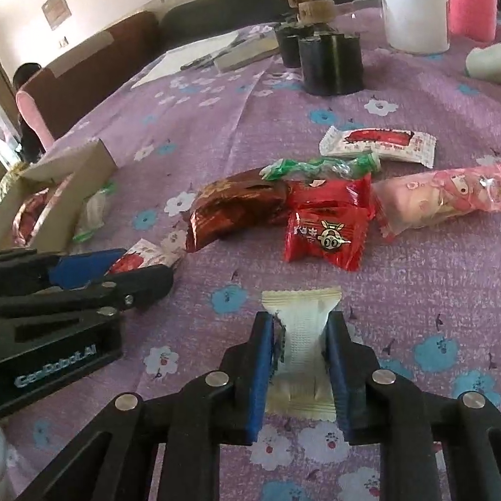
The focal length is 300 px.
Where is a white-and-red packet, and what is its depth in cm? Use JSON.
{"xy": [379, 145], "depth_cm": 17.9}
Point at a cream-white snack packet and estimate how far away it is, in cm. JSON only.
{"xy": [303, 342], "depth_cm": 10.7}
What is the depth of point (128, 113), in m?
0.37
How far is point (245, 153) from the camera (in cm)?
22.0
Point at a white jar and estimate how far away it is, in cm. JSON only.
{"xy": [415, 12], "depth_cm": 25.6}
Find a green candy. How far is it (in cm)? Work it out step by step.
Location: (317, 167)
Edge pixels: (260, 173), (380, 164)
Span in pixels = √((380 - 260)² + (173 - 164)²) = 120 px
Real span ≈ 7.2 cm
Depth = focal length · real span / span in pixels = 300 · 7.2 / 120 = 18.0 cm
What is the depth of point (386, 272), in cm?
13.8
